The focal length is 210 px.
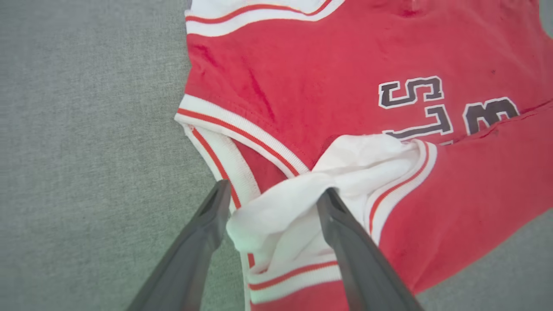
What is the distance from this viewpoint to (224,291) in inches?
4.92

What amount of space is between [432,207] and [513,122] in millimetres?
119

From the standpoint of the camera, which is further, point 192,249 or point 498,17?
point 498,17

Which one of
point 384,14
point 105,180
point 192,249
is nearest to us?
point 192,249

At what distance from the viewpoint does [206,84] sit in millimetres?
144

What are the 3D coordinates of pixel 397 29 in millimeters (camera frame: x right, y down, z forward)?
(112, -111, 195)

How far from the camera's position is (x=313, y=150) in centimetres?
14.8

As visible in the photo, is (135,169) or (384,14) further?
(384,14)

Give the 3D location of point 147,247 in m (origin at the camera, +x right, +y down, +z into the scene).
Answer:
(-0.078, 0.060, 0.125)

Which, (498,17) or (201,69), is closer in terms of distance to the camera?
(201,69)

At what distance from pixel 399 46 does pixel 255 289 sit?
0.223m

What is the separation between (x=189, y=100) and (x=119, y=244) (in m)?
0.098

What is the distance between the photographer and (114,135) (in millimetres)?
143

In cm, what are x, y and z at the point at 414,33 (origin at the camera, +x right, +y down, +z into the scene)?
(13.0, -10.9, 19.8)

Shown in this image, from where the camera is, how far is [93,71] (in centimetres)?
15.7

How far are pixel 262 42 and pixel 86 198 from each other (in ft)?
0.524

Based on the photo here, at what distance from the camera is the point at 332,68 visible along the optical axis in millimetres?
171

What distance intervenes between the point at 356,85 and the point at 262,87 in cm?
7.7

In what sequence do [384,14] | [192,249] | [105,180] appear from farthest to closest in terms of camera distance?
[384,14] → [105,180] → [192,249]

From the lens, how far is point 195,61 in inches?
6.00

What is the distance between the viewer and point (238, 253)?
0.431 feet

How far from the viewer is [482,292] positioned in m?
0.151

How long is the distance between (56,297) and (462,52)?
14.53 inches
